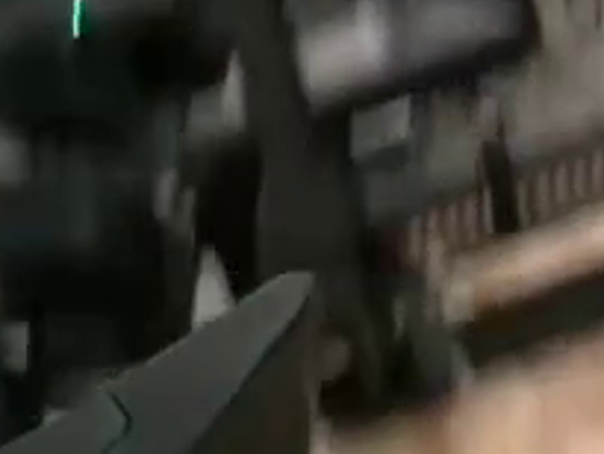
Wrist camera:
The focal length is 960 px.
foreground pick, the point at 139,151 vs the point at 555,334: point at 139,151
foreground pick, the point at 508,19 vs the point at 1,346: point at 1,346
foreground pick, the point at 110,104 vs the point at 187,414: point at 187,414
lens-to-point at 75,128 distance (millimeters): 363
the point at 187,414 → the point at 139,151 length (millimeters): 306
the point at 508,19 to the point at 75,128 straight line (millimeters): 739
